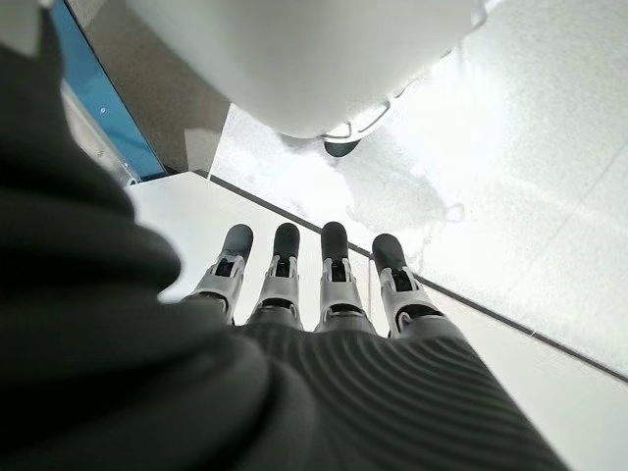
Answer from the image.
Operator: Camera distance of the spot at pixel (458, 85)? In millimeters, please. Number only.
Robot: 508
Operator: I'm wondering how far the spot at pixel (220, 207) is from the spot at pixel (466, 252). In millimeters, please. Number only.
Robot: 510
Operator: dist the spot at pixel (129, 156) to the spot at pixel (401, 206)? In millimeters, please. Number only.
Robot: 510
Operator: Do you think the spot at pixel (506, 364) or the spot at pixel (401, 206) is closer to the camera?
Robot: spot at pixel (506, 364)
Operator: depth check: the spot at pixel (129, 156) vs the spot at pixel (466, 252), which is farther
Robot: spot at pixel (466, 252)
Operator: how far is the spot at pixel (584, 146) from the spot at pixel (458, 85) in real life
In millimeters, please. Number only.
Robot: 237
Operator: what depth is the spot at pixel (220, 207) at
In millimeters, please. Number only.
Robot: 537
